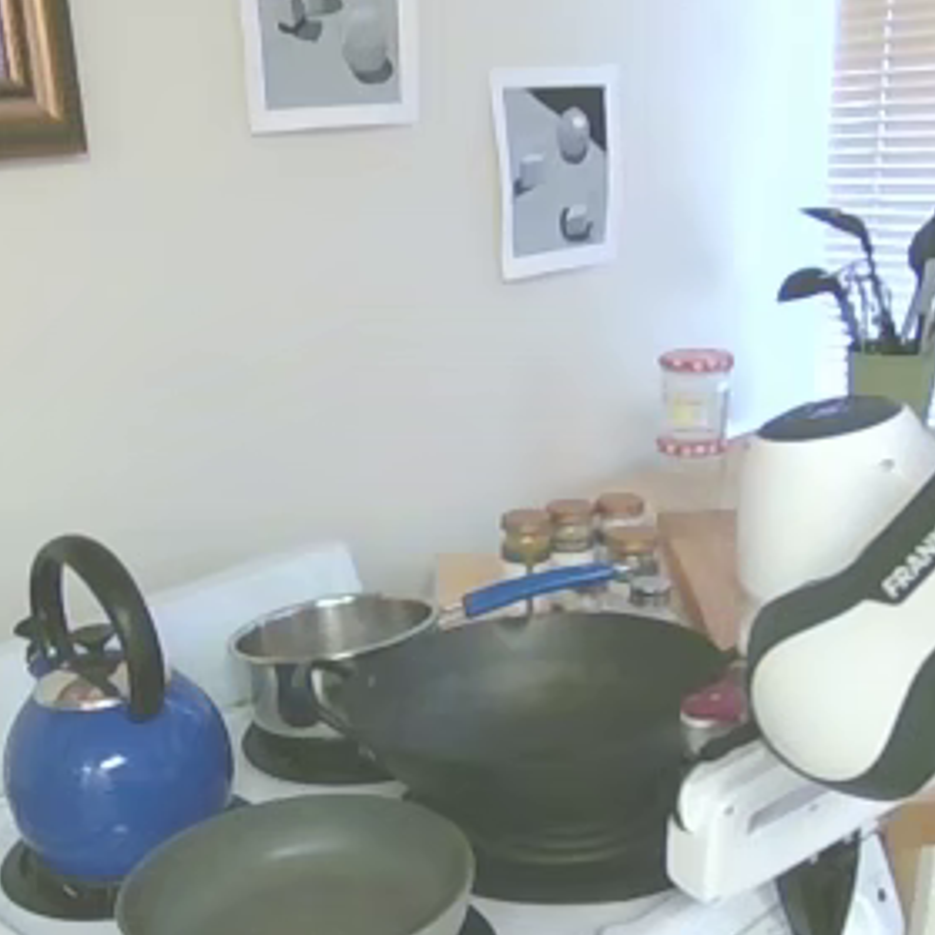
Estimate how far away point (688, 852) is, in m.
0.71
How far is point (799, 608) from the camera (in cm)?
55.0
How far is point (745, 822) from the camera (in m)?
0.70
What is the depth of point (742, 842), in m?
0.70
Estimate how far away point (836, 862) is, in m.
0.77
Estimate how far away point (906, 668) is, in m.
0.52
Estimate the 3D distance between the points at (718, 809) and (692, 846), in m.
0.03
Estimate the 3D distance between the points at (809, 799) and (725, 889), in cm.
6.8
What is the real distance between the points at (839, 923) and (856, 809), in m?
0.09
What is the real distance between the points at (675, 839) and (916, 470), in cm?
23.0
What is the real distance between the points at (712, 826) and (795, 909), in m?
0.14
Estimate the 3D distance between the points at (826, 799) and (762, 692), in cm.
18.6
